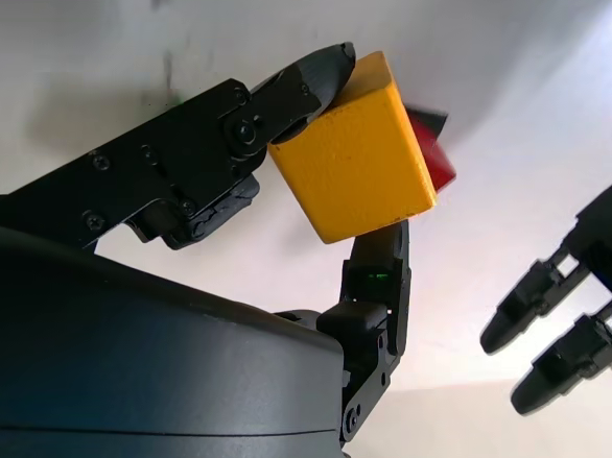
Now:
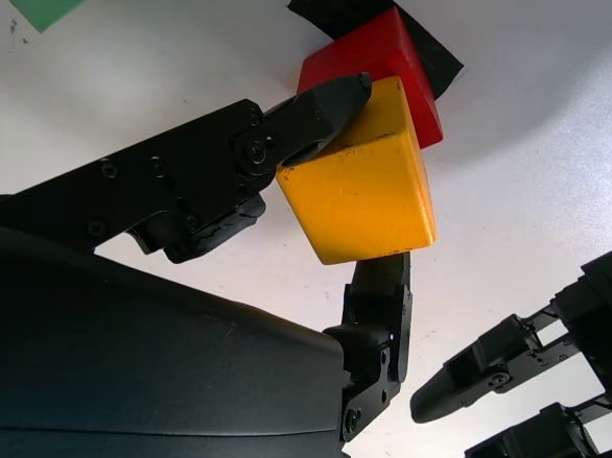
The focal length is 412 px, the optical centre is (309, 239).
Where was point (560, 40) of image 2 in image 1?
[506, 76]
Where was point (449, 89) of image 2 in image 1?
[442, 129]
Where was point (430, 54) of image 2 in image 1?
[423, 117]
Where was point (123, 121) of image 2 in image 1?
[226, 230]
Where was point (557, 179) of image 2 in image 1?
[537, 149]
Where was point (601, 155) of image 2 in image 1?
[562, 124]
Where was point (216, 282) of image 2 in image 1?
[311, 301]
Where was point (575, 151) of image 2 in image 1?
[543, 129]
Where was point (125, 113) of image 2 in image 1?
[227, 225]
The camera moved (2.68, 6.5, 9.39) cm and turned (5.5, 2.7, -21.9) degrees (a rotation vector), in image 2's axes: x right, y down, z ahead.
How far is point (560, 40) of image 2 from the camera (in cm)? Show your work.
Match in image 1: (506, 76)
Lens distortion: small
Corrected for the turn = (506, 76) rotated by (-5.5, -2.7, 21.9) degrees = (516, 199)
Disparity in y = 199 - 40 = 159 px
Pixels from centre = 199 - 239 = -40 px
Depth = (focal length * move down - pixels from centre * move ahead) / disparity = (412 * 6.5 - (-40) * 9.39) / 159 = (2678 - (-375.6)) / 159 = 3053.6 / 159 = 19.2 cm
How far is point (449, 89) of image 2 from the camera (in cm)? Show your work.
Match in image 1: (442, 129)
Lens distortion: small
Corrected for the turn = (442, 129) rotated by (-5.5, -2.7, 21.9) degrees = (443, 223)
Disparity in y = 223 - 89 = 134 px
Pixels from centre = 223 - 239 = -16 px
Depth = (focal length * move down - pixels from centre * move ahead) / disparity = (412 * 6.5 - (-16) * 9.39) / 134 = (2678 - (-150.24)) / 134 = 2828.24 / 134 = 21.1 cm
